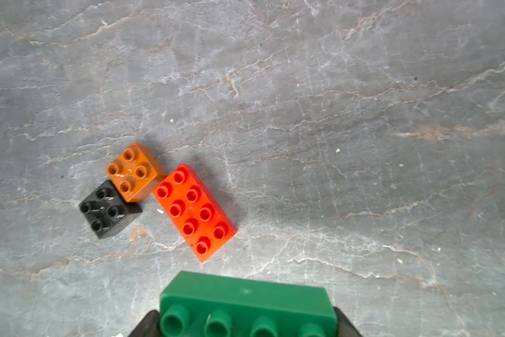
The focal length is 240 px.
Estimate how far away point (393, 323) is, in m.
0.173
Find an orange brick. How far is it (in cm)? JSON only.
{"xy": [136, 173], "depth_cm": 17.7}
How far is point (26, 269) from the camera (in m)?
0.210
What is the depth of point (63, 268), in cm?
20.6
